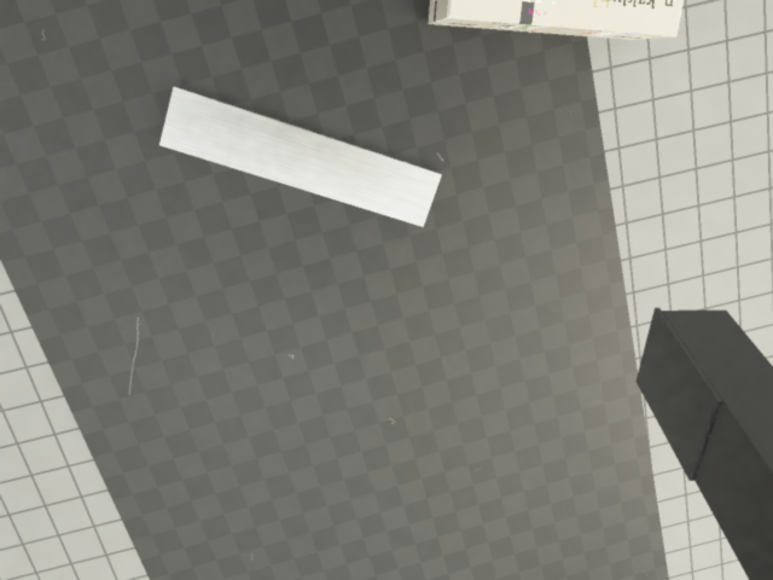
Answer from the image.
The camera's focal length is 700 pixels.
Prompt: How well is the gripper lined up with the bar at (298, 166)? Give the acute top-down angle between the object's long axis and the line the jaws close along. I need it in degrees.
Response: 18°

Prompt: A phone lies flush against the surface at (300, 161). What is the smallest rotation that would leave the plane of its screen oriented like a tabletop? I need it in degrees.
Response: 0°

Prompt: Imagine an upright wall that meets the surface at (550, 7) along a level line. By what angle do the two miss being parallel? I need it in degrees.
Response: 90°

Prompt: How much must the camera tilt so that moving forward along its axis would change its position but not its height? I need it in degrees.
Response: 71°

